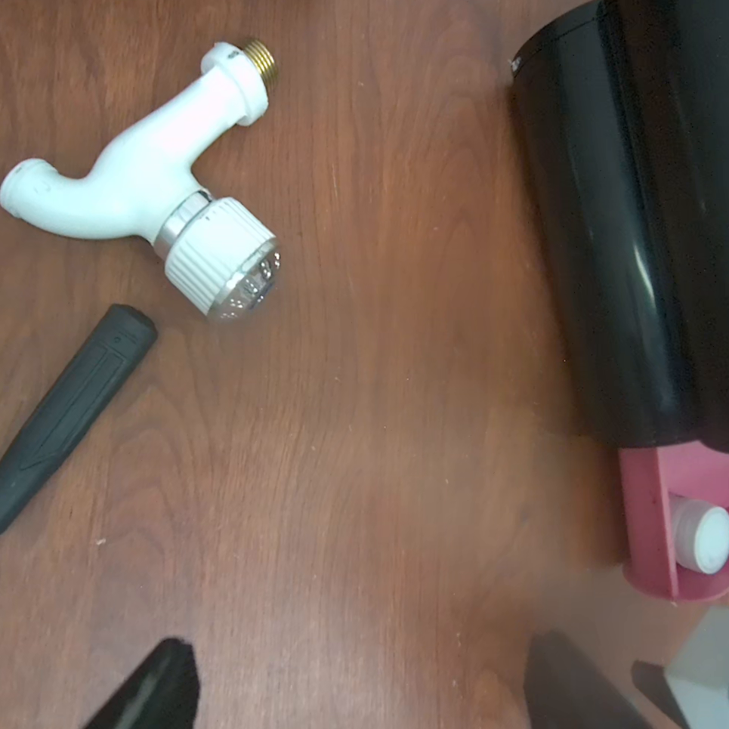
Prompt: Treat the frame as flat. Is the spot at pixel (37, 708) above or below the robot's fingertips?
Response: Below.

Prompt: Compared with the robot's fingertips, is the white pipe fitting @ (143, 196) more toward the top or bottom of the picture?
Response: Top.

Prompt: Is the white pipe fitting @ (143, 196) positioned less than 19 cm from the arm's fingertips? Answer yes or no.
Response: Yes.

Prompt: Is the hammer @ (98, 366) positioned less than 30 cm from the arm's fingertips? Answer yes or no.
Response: Yes.

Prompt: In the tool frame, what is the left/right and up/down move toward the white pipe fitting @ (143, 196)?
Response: Left: 7.7 cm; up: 5.7 cm.

